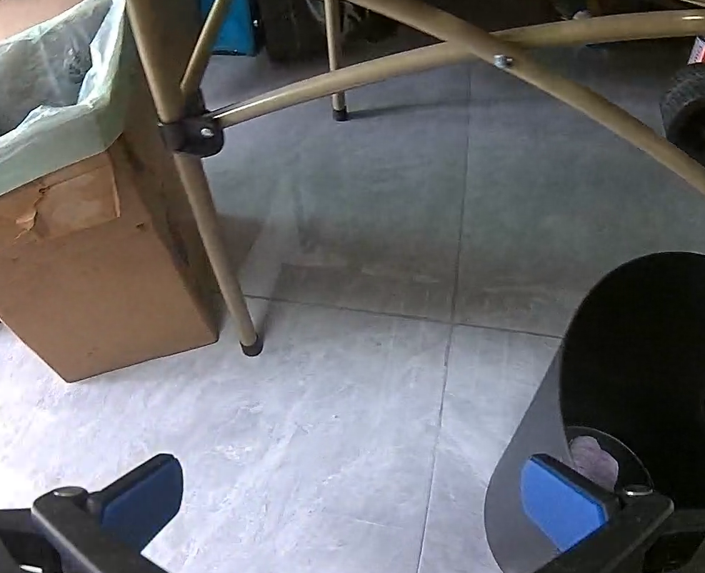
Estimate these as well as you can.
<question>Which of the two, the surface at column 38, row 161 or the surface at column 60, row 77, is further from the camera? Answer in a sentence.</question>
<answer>It's the surface at column 60, row 77.</answer>
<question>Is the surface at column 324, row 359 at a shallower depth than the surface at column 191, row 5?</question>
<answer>yes</answer>
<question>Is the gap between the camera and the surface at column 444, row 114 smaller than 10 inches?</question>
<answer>no</answer>
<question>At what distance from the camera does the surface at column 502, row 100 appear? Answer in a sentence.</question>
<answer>I'd say 33.2 inches.</answer>
